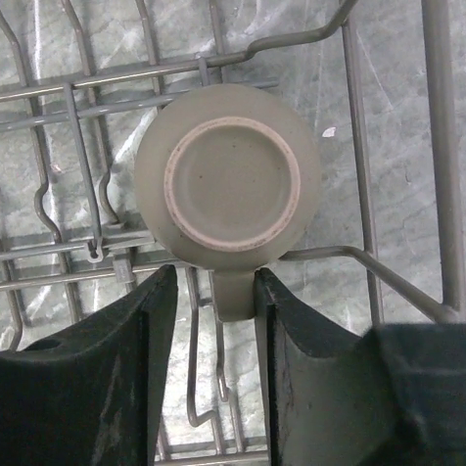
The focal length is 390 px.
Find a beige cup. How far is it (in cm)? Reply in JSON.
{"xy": [227, 163], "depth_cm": 11.9}
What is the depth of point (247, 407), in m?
0.19
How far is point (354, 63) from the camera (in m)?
0.16
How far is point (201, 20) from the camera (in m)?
0.16
